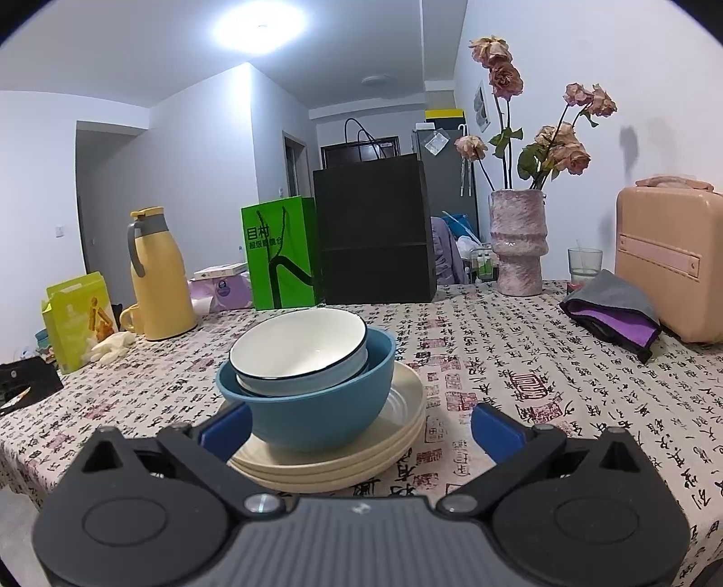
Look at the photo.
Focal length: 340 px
Find the distance between the spot at 534,157 and the camera. Use a full sentence.
=> The distance between the lens and the spot at 534,157 is 59.5 cm.
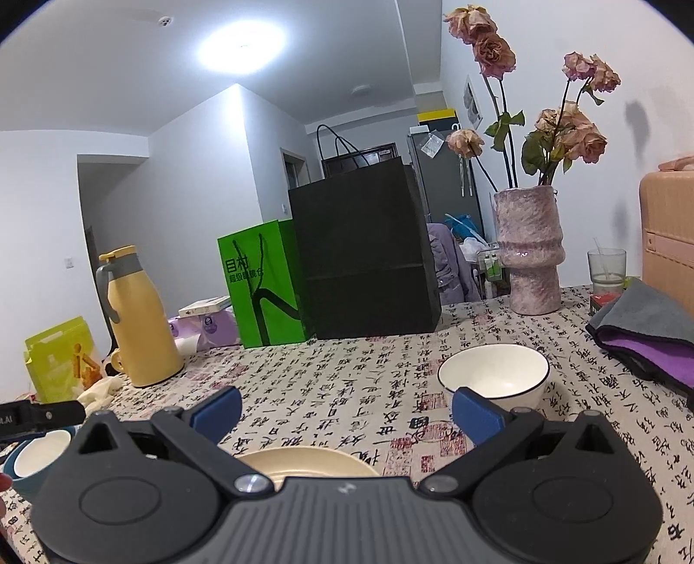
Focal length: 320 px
Find the distance between the spot at 404,115 and the camera. Use a full sentence.
=> The distance between the lens and the spot at 404,115 is 439.1 cm.
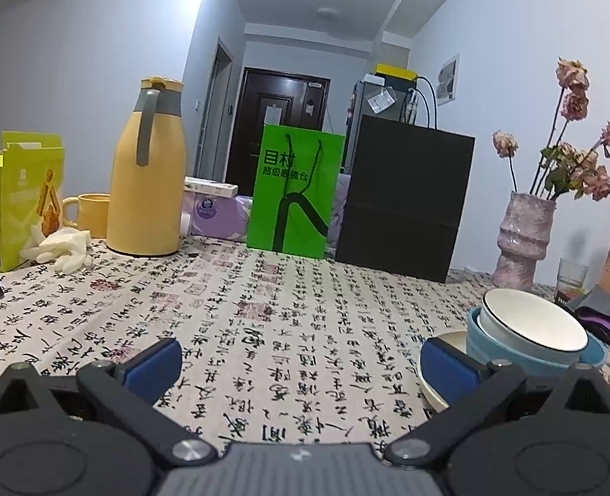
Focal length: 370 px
Find the distance between the blue bowl seen at 534,356 and the camera. Use a full sentence.
=> The distance between the lens and the blue bowl seen at 534,356 is 26.6 cm.
